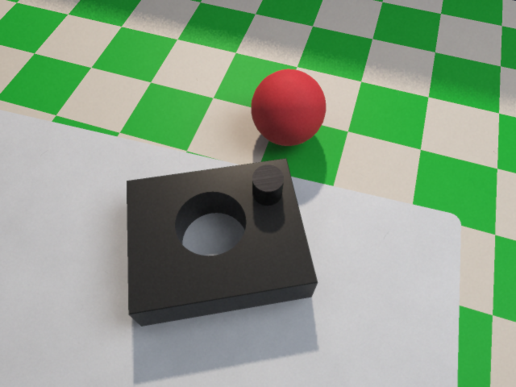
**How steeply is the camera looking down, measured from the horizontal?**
60 deg.

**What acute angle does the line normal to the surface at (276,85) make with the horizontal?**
67 deg.

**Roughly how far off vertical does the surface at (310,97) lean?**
54 deg.

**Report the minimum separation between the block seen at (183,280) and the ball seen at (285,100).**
20 mm.

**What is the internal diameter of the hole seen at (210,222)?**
45 mm.

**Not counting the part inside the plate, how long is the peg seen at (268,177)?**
18 mm.

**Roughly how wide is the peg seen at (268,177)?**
20 mm.

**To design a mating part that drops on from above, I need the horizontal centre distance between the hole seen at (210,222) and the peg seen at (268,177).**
42 mm.

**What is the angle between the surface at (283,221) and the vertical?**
90 deg.

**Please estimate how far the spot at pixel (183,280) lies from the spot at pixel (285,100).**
138 mm.

